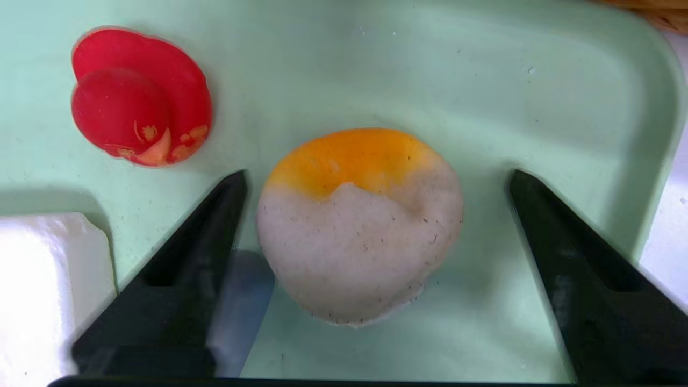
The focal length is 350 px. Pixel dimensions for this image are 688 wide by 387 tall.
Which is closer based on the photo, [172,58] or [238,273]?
[172,58]

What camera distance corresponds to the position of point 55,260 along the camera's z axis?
12.7 centimetres

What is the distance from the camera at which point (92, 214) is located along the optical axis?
0.153 metres

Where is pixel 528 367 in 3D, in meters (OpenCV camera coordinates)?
(0.071, 0.067, 0.137)

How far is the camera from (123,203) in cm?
15.1

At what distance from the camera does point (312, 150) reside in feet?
0.365

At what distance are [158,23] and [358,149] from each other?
4.32 inches

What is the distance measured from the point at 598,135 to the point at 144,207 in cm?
18.6

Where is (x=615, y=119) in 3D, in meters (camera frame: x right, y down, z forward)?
(0.101, -0.030, 0.131)

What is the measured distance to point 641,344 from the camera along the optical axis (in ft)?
0.214

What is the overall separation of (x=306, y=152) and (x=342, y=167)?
0.013m

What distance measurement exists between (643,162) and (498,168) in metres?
0.051

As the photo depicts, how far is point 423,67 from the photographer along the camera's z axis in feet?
0.454

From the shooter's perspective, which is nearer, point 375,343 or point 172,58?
point 172,58

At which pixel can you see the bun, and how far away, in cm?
(360, 226), 9.6 cm

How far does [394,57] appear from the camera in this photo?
0.139 m

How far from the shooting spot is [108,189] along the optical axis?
152 millimetres
